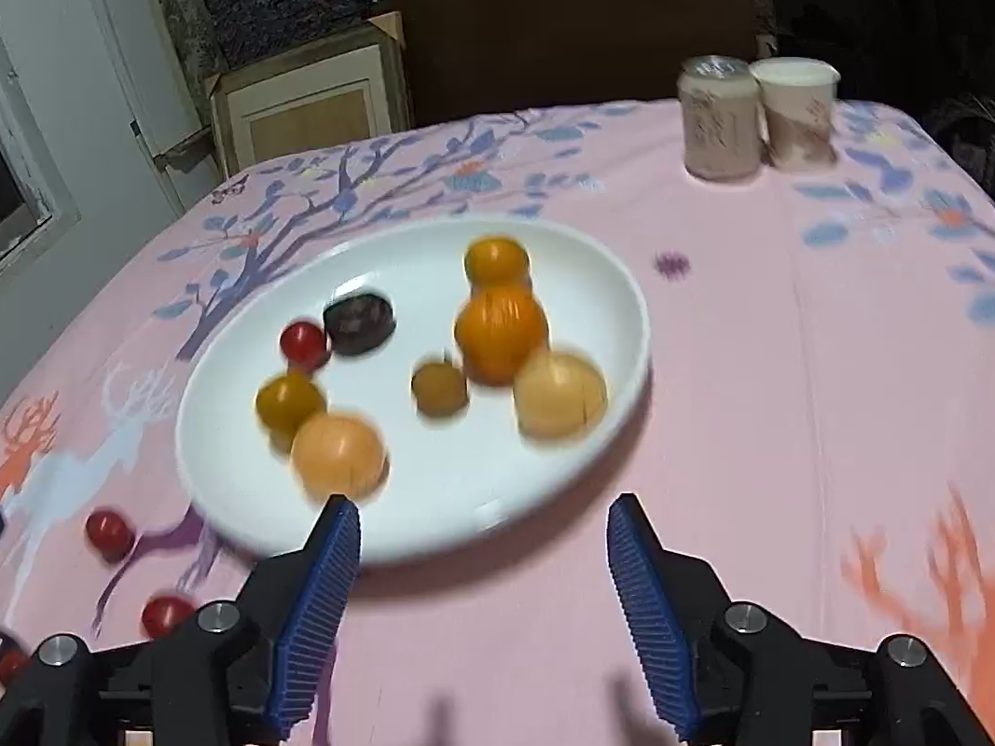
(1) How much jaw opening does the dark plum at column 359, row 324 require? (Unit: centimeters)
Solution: The dark plum at column 359, row 324: about 4.1 centimeters.
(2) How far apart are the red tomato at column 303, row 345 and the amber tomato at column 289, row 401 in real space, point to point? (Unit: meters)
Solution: Just about 0.061 meters.
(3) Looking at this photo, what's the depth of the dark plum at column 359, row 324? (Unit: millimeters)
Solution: 326 millimeters from the camera.
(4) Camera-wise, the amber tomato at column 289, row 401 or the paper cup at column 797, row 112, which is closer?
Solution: I'd say the amber tomato.
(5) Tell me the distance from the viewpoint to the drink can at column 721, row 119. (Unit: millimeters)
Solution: That's 381 millimeters.
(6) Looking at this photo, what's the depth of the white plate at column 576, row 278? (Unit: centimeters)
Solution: Estimated at 32.5 centimeters.
